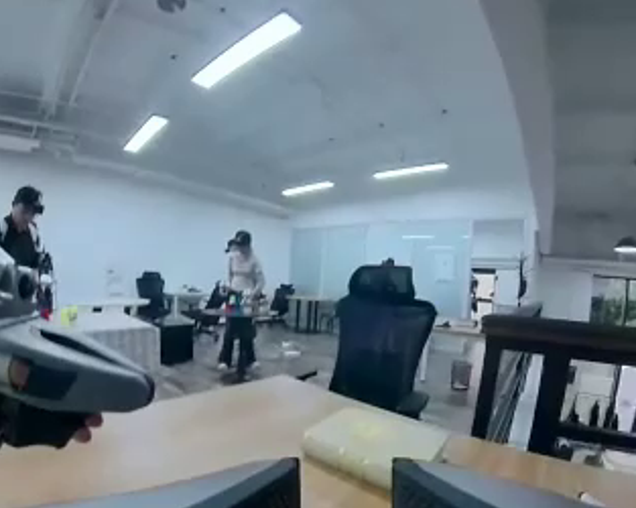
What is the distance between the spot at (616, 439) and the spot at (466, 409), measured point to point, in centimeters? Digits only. 245.3
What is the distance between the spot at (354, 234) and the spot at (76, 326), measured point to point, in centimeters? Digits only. 494.1
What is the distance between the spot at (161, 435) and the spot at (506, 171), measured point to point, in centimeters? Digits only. 565.3
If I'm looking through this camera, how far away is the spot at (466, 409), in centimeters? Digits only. 245.7
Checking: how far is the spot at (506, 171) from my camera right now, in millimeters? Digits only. 4612
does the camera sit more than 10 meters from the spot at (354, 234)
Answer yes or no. No.
